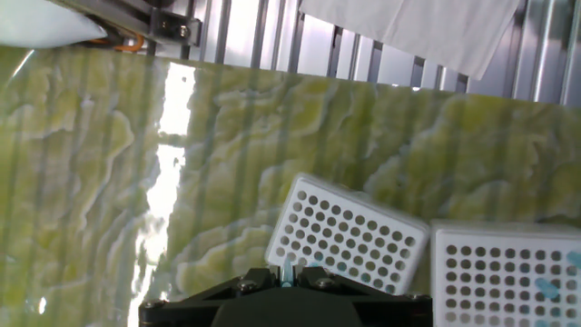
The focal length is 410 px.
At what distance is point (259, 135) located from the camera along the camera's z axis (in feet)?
1.368

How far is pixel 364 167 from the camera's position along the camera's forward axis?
0.393m

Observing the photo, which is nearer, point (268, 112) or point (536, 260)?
point (536, 260)

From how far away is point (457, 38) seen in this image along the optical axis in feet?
1.229

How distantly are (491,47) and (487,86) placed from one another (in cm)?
3.5

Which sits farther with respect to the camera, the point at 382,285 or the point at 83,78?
the point at 83,78

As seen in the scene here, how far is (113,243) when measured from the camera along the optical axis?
0.455 metres

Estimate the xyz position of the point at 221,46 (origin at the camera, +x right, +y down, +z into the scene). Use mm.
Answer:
(-74, -117, 428)

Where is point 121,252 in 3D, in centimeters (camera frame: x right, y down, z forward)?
(-18.9, 10.3, 45.3)

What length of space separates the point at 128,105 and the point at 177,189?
4.23 inches

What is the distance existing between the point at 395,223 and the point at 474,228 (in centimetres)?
6.0

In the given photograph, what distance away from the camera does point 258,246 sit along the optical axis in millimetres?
418

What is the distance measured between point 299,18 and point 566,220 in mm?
304

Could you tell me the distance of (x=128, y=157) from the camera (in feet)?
1.478

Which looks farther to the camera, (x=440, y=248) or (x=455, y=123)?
(x=455, y=123)

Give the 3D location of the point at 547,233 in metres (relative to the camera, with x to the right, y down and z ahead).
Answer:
(0.190, 0.055, 0.307)

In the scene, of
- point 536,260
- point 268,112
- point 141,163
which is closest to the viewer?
point 536,260

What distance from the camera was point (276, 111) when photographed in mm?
413

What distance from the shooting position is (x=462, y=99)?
37.3 cm

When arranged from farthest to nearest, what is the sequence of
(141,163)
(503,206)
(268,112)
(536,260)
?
(141,163), (268,112), (503,206), (536,260)

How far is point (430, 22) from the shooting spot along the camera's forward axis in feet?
1.247

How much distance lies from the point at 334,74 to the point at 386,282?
199mm

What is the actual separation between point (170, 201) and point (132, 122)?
3.78 inches
